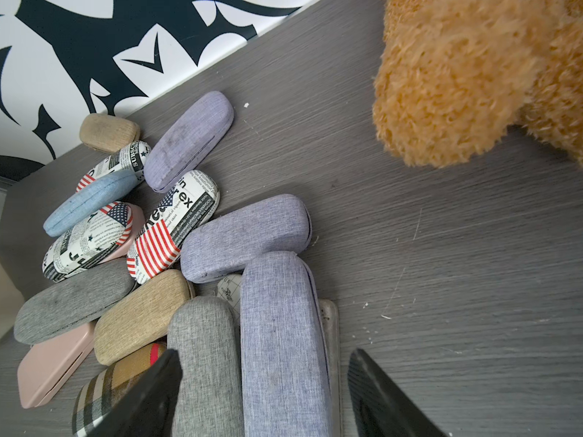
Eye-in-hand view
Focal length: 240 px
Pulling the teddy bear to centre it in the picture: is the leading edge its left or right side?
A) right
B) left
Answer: B)
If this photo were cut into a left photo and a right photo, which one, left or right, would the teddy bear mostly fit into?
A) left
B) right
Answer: B)
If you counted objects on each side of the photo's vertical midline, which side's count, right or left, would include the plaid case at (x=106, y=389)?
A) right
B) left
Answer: B)
